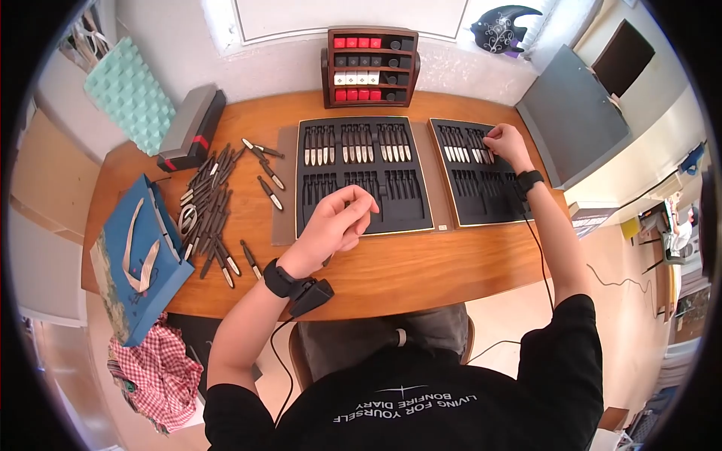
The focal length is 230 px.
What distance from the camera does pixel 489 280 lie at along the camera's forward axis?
14.92 inches

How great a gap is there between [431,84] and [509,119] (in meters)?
0.241

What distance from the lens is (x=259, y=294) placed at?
0.909ft

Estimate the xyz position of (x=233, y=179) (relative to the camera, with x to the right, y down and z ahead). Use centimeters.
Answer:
(-25.4, -8.7, 39.6)

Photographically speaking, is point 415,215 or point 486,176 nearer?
point 415,215

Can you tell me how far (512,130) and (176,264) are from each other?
2.184ft

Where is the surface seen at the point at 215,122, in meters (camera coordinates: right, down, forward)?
(-0.345, -0.238, 0.422)

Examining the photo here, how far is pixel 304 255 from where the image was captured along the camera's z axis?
26.8 centimetres

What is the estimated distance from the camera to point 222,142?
418 millimetres

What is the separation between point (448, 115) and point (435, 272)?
0.363m

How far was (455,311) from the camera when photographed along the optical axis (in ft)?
1.758

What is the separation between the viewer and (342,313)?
34.1cm

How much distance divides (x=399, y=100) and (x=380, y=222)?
25.9 cm

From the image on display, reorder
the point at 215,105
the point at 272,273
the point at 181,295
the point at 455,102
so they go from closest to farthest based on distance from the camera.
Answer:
the point at 272,273, the point at 181,295, the point at 215,105, the point at 455,102

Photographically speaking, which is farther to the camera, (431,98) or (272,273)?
(431,98)

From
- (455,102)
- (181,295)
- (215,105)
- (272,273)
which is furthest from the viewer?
(455,102)

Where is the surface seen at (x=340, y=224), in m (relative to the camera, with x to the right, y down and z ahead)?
(-0.026, 0.000, 0.261)

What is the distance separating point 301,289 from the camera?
0.969ft

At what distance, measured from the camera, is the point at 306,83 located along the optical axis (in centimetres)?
46.7

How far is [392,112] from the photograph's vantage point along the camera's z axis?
473 mm

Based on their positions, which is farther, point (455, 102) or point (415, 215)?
point (455, 102)

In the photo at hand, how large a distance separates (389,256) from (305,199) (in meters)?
0.169

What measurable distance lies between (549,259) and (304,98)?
0.594m
